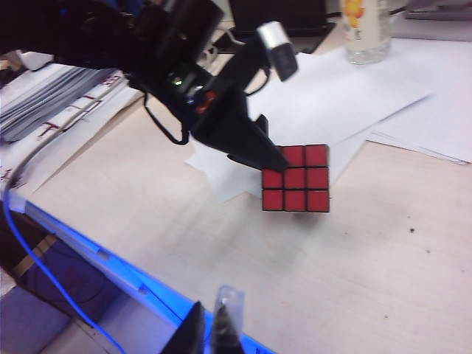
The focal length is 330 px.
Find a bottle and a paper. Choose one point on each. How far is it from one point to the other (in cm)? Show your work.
Bottle: pixel (366, 22), depth ≈ 47.5 cm
Paper: pixel (435, 125), depth ≈ 38.4 cm
Gap in the image plane ≈ 16.5 cm
Depth gap = 47.5 - 38.4 = 9.1 cm
Total distance = sqrt(gap in the image plane^2 + depth gap^2) = sqrt(16.5^2 + 9.1^2) = 18.8 cm
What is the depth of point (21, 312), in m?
1.119
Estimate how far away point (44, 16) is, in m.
0.271
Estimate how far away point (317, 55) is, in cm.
58.3
